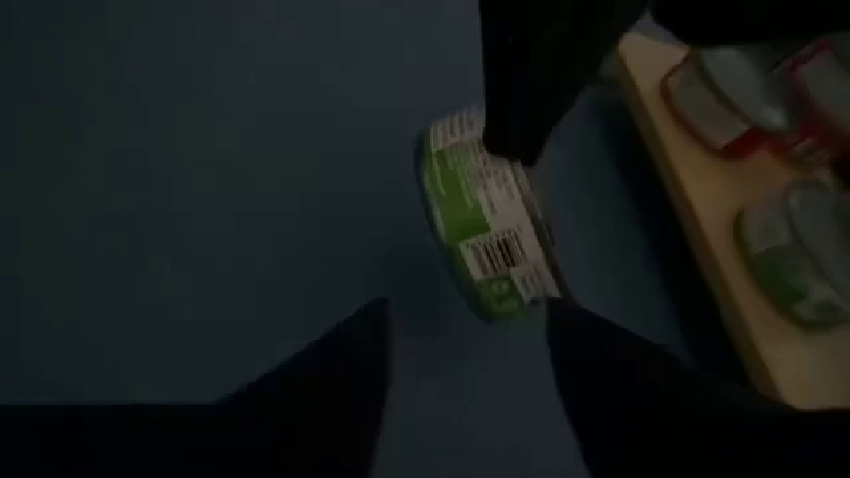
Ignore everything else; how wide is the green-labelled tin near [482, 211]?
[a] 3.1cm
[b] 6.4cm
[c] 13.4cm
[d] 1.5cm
a
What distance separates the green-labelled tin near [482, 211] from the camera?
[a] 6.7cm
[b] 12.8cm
b
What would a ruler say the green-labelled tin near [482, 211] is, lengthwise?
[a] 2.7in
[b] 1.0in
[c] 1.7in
a
